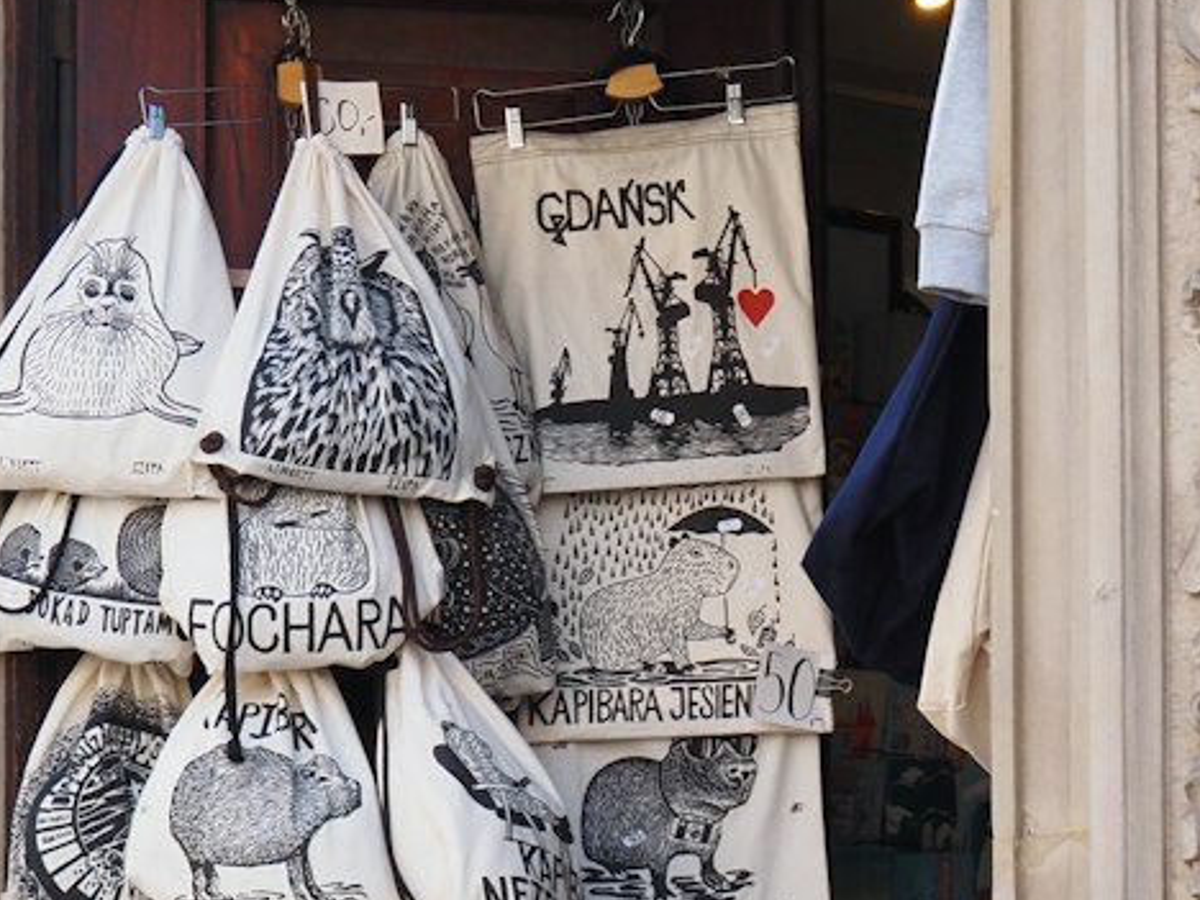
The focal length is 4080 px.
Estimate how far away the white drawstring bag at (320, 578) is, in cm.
526.6
